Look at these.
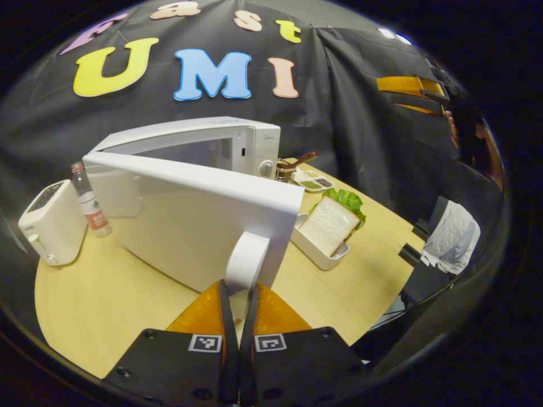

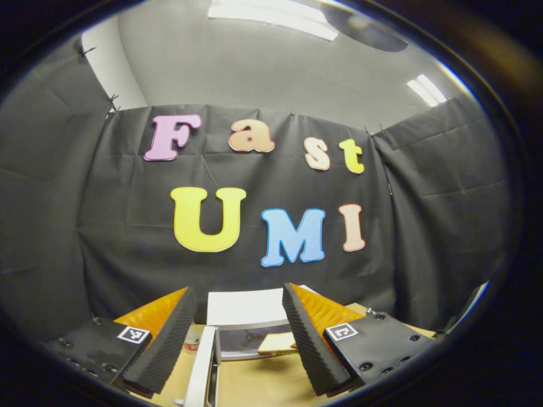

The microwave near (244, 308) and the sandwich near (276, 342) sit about 242 millimeters from each other.
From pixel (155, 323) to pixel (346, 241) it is 1060 millimeters.
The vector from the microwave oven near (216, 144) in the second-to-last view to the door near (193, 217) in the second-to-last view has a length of 403 millimeters.
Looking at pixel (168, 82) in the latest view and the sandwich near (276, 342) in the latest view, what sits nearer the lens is the sandwich near (276, 342) in the latest view.
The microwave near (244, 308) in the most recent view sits 504 millimeters from the camera.
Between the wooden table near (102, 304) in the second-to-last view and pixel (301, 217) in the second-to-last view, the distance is 530 millimeters.
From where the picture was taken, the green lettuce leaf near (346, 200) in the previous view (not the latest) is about 400 millimeters away.
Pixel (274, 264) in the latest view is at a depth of 840 millimeters.
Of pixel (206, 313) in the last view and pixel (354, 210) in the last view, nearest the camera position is pixel (206, 313) in the last view.
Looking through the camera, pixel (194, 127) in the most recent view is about 865 millimeters away.
